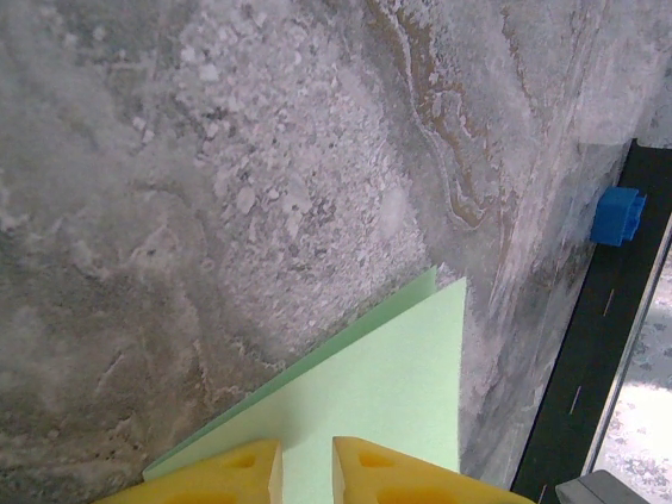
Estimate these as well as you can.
What is the forward (approach-axis) distance from the jaw tips to the flat paper at <387, 393>?
Options: 6.0cm | 2.6cm | 1.7cm | 3.9cm
3.9cm
How far to the side of the end effector does the flat paper at <387, 393> lie?
Options: left: 2.4cm | right: 2.4cm
right: 2.4cm
